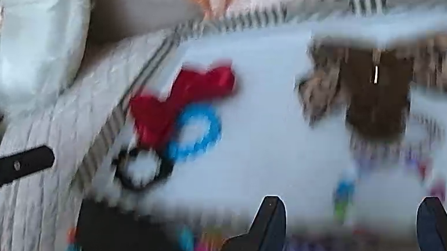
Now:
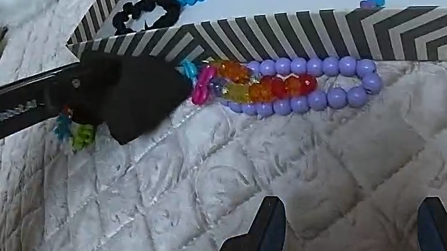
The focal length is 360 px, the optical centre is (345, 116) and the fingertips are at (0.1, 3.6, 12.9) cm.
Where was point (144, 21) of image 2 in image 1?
[139, 170]
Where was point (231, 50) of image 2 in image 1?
[221, 231]
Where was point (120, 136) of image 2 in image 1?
out of view
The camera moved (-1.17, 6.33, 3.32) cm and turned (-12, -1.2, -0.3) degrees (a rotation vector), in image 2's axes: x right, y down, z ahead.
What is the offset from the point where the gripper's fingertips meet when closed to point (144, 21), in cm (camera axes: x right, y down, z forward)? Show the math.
Same point in image 1: (139, 170)
Lens distortion: too large to triangulate
Estimated depth ≈ 25.5 cm
Right of the camera ≈ -16.6 cm
Down from the camera ≈ -7.8 cm
From the fingertips = (right, down, depth) − fingertips = (-16.6, -7.8, 25.5) − (0.1, 3.6, 12.9) = (-16.7, -11.4, 12.6) cm
If I closed now, would that point be between the fingertips? no
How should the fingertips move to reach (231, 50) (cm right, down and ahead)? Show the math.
Same point in image 1: (221, 231)
Lens distortion: too large to triangulate
Estimated depth ≈ 18.6 cm
Right of the camera ≈ -6.2 cm
Down from the camera ≈ -3.6 cm
From the fingertips = (right, down, depth) − fingertips = (-6.2, -3.6, 18.6) − (0.1, 3.6, 12.9) = (-6.3, -7.2, 5.7) cm
If I closed now, would that point be between the fingertips? no
